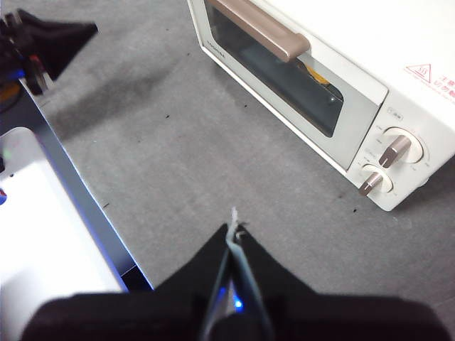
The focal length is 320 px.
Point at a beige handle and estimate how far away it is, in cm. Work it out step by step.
Location: (286, 44)
Opposite edges: (250, 35), (266, 14)
Apparent size = sqrt((266 - 250)^2 + (35 - 14)^2) = 26 px
Real size ≈ 2.4 cm
Depth = focal length * real size / apparent size = 320 * 2.4 / 26 = 29.5 cm
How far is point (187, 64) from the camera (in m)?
0.525
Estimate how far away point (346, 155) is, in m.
0.362
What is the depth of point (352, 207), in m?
0.404
